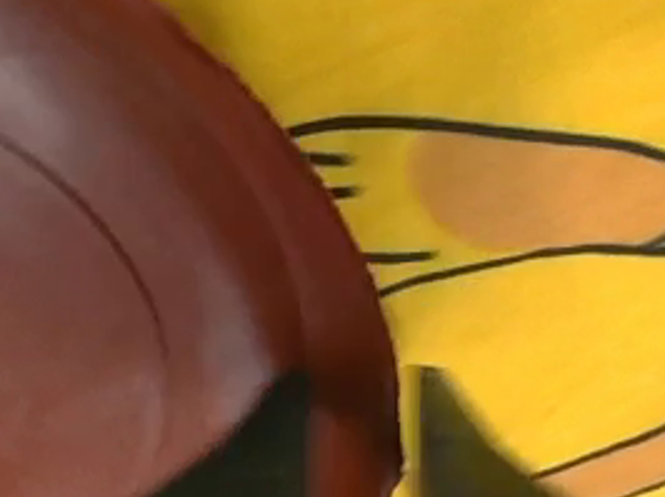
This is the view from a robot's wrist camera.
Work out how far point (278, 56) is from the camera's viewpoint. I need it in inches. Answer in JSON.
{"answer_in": 5.0}

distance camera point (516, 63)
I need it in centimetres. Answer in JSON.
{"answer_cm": 13.1}

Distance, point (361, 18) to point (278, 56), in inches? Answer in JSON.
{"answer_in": 0.5}

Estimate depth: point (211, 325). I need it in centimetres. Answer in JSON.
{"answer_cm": 13.6}

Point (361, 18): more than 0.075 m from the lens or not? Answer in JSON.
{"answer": true}

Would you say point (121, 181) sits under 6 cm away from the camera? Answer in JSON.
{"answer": false}

